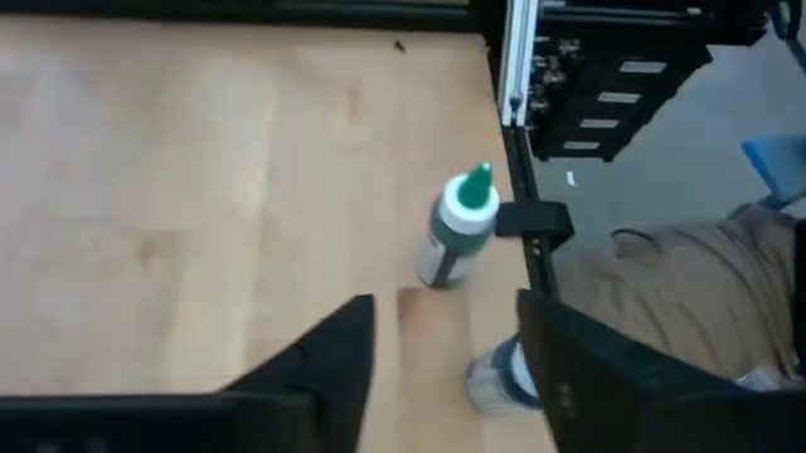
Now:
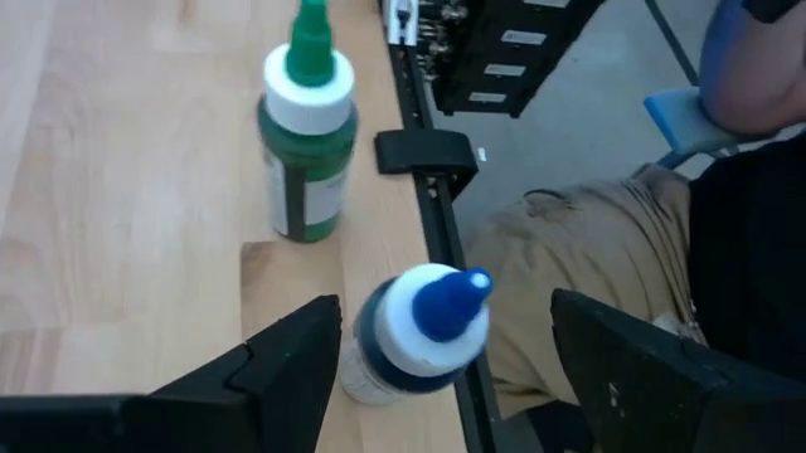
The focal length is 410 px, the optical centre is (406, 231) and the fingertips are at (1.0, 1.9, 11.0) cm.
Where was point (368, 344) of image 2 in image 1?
[505, 371]
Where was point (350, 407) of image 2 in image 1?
[475, 415]
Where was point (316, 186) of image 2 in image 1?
[462, 259]
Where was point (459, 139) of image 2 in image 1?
[560, 208]
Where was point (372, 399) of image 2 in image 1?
[496, 410]
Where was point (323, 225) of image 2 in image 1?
[458, 279]
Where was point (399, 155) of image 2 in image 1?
[511, 222]
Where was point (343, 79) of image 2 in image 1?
[492, 203]
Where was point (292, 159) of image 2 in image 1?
[452, 245]
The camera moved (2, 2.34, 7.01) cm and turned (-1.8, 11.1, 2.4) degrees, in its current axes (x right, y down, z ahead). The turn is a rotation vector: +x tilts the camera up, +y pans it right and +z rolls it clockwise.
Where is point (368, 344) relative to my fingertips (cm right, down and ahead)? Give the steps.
In image 1: (505, 371)
Lens distortion: small
Corrected for the turn = (505, 371) rotated by (1.8, -11.1, -2.4) degrees = (428, 351)
Parallax in x = 428 - 368 = 60 px
Pixels from centre = 428 - 406 = 22 px
Depth = (focal length * move right - pixels from centre * move ahead) / parallax = (410 * 2 - 22 * 7.01) / 60 = (820 - 154.22) / 60 = 665.78 / 60 = 11.1 cm
Right of the camera = (x - centre x) * depth / focal length = (368 - 406) * 11.1 / 410 = -1.0 cm
Down from the camera = (y - centre y) * depth / focal length = (344 - 231) * 11.1 / 410 = 3.1 cm
Offset = (right, down, depth) - fingertips = (-1.0, 3.1, 11.1) - (1.0, 1.9, 11.0) = (-2.0, 1.2, 0.1) cm
Would closing now pinch that exact spot? maybe
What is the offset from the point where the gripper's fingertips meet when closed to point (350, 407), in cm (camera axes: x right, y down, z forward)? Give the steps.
In image 1: (475, 415)
Lens distortion: small
Corrected for the turn = (475, 415) rotated by (1.8, -11.1, -2.4) degrees = (402, 396)
Parallax in x = 402 - 350 = 52 px
Pixels from centre = 402 - 406 = -4 px
Depth = (focal length * move right - pixels from centre * move ahead) / parallax = (410 * 2 - (-4) * 7.01) / 52 = (820 - (-28.04)) / 52 = 848.04 / 52 = 16.3 cm
Right of the camera = (x - centre x) * depth / focal length = (350 - 406) * 16.3 / 410 = -2.2 cm
Down from the camera = (y - centre y) * depth / focal length = (407 - 231) * 16.3 / 410 = 7.0 cm
Offset = (right, down, depth) - fingertips = (-2.2, 7.0, 16.3) - (1.0, 1.9, 11.0) = (-3.2, 5.1, 5.3) cm
Would closing now pinch that exact spot? no
